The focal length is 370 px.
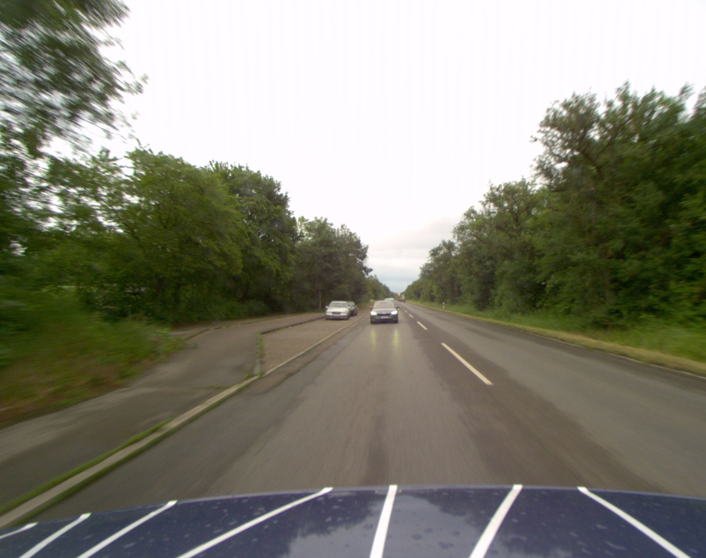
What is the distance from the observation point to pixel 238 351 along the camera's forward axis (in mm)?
11261

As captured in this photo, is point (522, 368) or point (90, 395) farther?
point (522, 368)

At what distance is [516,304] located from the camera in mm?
24374

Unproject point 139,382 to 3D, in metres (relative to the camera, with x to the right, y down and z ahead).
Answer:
(-4.13, 2.05, 7.68)

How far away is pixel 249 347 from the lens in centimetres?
1223

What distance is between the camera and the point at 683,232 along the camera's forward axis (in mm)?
11890

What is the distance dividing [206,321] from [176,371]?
2386 cm

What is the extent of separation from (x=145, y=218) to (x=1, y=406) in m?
18.9

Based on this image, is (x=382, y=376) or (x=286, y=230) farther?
(x=286, y=230)

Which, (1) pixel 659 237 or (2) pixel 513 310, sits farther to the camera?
(2) pixel 513 310

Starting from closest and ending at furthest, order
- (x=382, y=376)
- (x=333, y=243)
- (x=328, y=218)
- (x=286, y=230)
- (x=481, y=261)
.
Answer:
(x=382, y=376)
(x=481, y=261)
(x=286, y=230)
(x=333, y=243)
(x=328, y=218)

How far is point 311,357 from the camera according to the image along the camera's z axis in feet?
36.7

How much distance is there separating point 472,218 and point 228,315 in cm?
2441

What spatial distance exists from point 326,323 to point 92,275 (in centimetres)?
1401

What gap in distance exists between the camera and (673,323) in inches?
447

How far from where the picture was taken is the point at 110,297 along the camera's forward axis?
22870mm

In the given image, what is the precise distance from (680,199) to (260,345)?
643 inches

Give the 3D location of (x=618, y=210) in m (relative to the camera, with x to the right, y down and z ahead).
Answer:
(9.94, -2.57, 12.89)

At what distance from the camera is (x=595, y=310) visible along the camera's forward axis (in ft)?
54.6

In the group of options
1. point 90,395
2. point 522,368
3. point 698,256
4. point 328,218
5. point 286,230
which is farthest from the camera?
point 328,218

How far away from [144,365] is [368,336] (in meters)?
9.48

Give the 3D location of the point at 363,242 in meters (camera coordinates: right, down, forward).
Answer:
(2.67, -7.08, 73.80)

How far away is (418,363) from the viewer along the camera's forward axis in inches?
361
